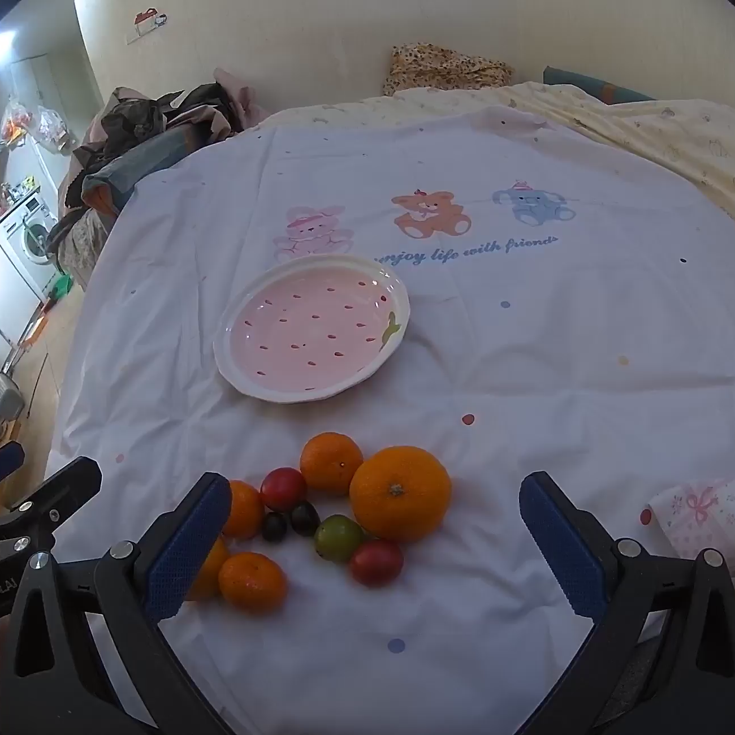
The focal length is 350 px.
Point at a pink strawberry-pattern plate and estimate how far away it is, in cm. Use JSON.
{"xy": [312, 328], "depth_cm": 35.5}
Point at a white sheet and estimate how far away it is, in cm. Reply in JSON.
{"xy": [605, 353], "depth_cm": 26.9}
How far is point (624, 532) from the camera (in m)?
0.162
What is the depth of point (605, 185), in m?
0.463
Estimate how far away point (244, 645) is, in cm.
16.3
